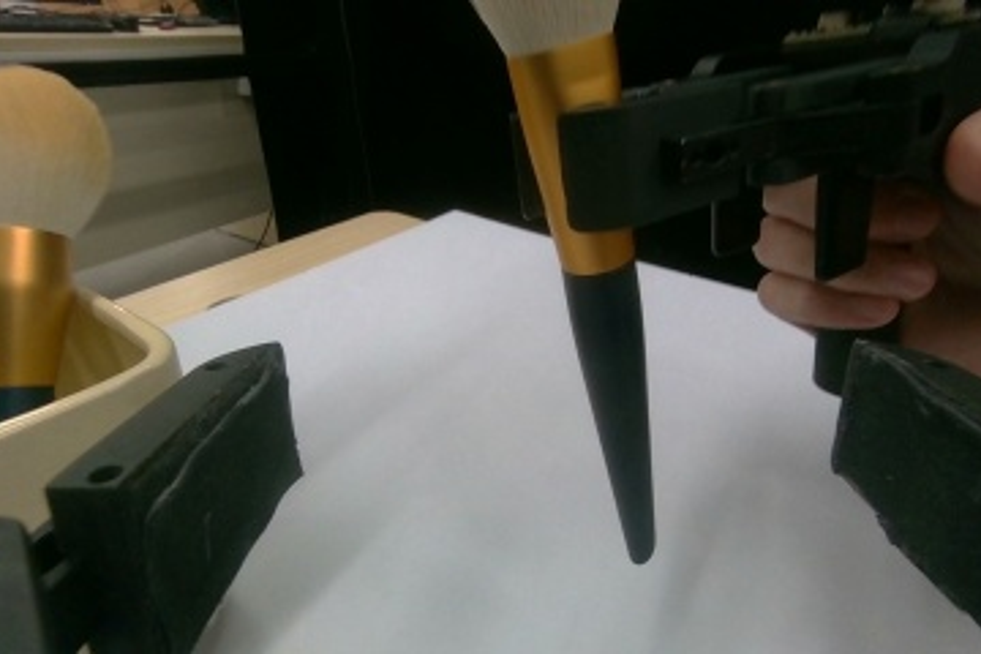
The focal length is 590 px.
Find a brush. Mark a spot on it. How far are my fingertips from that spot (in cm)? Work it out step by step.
Where the fingertips would meet: pixel (552, 366), depth ~ 11.4 cm
Brush: pixel (23, 151), depth ~ 16.3 cm
Forward = object depth - fingertip depth = 16.3 - 11.4 = 4.9 cm
Right of the fingertips ~ -14.3 cm
Down from the fingertips ~ -5.6 cm
Distance = sqrt(forward**2 + right**2 + down**2) = sqrt(4.9**2 + (-14.3)**2 + (-5.6)**2) = 16.1 cm
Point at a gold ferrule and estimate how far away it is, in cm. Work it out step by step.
Pixel: (23, 292)
Opposite edges: (20, 227), (20, 385)
Apparent size = 385 - 227 = 158 px
Real size ~ 4.5 cm
Distance = focal length * real size / apparent size = 590 * 4.5 / 158 = 16.8 cm
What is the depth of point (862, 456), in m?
0.09
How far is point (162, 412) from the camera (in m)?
0.07
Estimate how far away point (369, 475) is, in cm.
27.7
